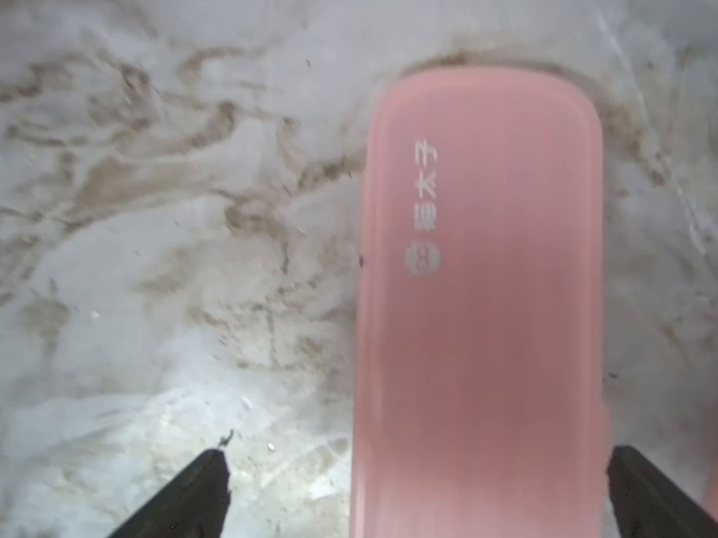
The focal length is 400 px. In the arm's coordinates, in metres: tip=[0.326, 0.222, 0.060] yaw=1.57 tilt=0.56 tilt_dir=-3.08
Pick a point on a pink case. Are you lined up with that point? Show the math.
Pink case: at (478, 436)
Spot straight below the gripper: (425, 434)
Offset right in the picture ≈ 0.015 m
Offset up in the picture ≈ 0.000 m
Picture right, in the arm's axes = (cos(yaw), sin(yaw)) = (cos(1.57), sin(1.57)) = (0.001, 1.000)
Picture up, in the arm's axes = (-sin(yaw), cos(yaw)) = (-1.000, 0.001)
Move = offset right × picture right + offset up × picture up = 0.015 × (0.001, 1.000) + 0.000 × (-1.000, 0.001) = (0.000, 0.015) m
Goal = tip + move = (0.326, 0.222) + (0.000, 0.015) = (0.326, 0.237) m
Length of the move = √(0.000² + 0.015²) = 0.015 m
Lined up (within 0.02 m)? 0.015 < 0.02, so yes
